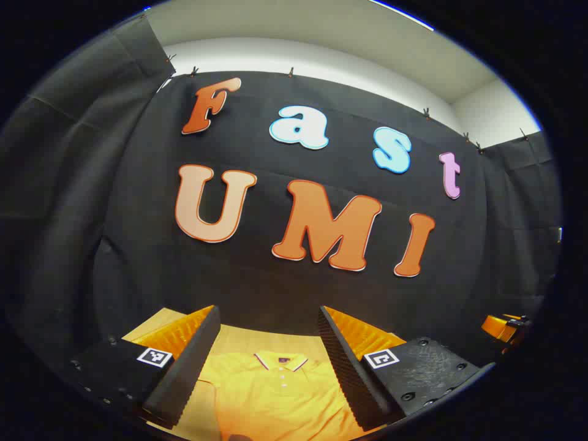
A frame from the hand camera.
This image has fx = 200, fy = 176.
Input: camera distance: the spot at pixel 339,277 less than the spot at pixel 297,367?
Output: No.
Input: The spot at pixel 378,253 — depth in cm?
Output: 72.5
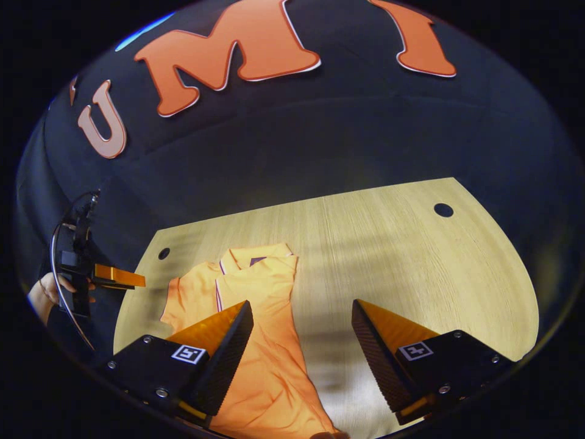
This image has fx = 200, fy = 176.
Input: camera distance: the spot at pixel 328,83 less than the spot at pixel 229,196?
Output: Yes.
Input: The bare table @ 424,274 — depth in cm?
Output: 28.7
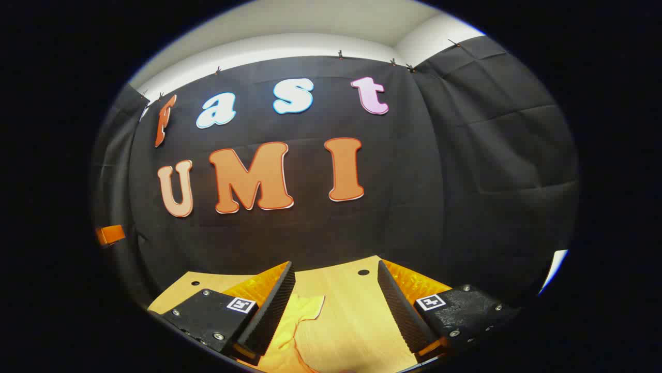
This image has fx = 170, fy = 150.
Input: camera distance: the spot at pixel 339,68 less than the pale wooden tabletop @ 351,311?
Output: No.
Input: The spot at pixel 228,210 — depth in cm?
Output: 61.9
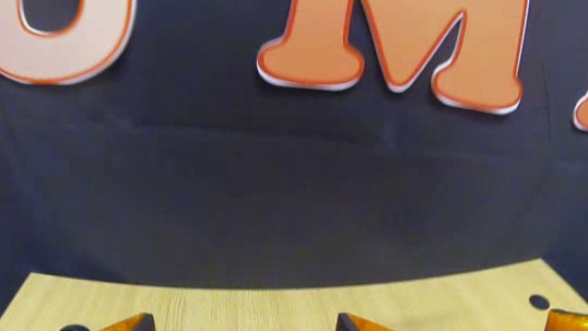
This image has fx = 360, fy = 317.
Input: camera distance: the spot at pixel 180,26 less than the wooden table @ 221,320?
Output: Yes.
Input: The spot at pixel 506,305 — depth in cm?
Output: 53.1
